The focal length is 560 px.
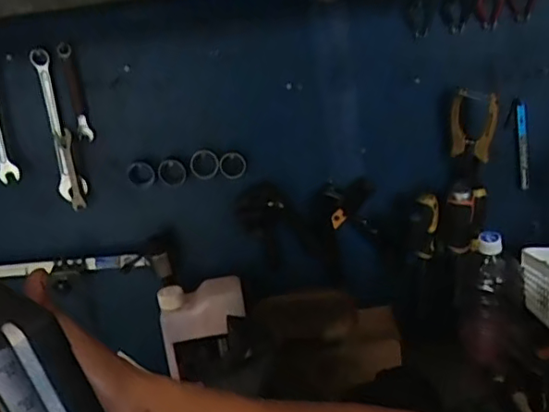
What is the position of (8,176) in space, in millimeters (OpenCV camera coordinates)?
(-390, -43, 837)

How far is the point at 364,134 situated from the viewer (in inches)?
32.18

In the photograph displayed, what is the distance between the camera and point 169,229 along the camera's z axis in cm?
87.5

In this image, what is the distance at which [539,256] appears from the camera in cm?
77.2

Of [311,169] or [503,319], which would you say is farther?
[311,169]

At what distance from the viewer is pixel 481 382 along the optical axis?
0.78 metres

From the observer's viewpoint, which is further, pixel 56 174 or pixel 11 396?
pixel 56 174

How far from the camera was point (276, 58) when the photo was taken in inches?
31.21

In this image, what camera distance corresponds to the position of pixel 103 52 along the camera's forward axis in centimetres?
78.8

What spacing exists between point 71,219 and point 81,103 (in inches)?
6.98

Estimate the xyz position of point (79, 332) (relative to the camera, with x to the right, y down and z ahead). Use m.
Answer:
(-0.140, 0.090, 0.411)

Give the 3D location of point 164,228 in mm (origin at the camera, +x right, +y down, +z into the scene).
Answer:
(-170, 35, 873)

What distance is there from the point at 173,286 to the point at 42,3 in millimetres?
430

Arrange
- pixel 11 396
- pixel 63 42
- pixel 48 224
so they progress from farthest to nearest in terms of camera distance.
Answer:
pixel 48 224 → pixel 63 42 → pixel 11 396

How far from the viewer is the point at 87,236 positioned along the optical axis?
0.88 m

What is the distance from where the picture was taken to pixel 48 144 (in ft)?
2.71

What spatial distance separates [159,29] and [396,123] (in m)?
0.36

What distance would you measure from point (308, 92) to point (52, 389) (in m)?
0.58

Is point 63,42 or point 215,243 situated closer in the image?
point 63,42

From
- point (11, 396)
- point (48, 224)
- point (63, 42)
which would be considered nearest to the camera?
point (11, 396)

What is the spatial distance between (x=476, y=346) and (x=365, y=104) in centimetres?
39.3

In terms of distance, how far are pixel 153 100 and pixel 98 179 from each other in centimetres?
14.7

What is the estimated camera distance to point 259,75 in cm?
83.5
